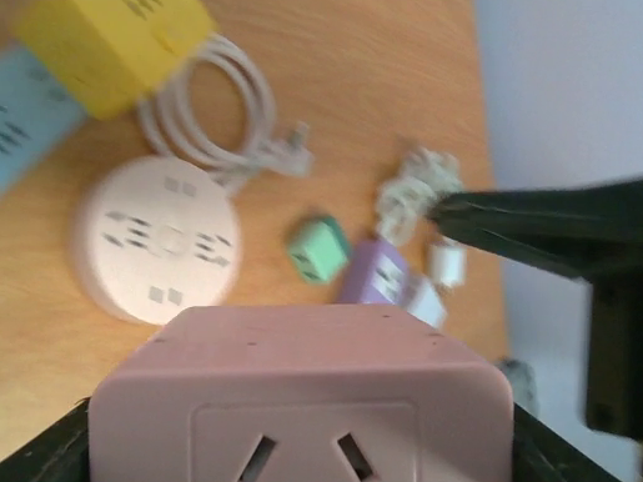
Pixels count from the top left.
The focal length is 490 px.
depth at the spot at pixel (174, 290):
0.287 m.
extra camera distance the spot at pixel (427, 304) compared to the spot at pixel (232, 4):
0.142 m.
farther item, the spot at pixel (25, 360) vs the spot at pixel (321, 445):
The spot at pixel (25, 360).
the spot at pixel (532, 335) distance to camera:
0.762 m.
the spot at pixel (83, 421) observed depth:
0.074 m.
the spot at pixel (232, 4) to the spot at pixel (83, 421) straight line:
0.365 m.
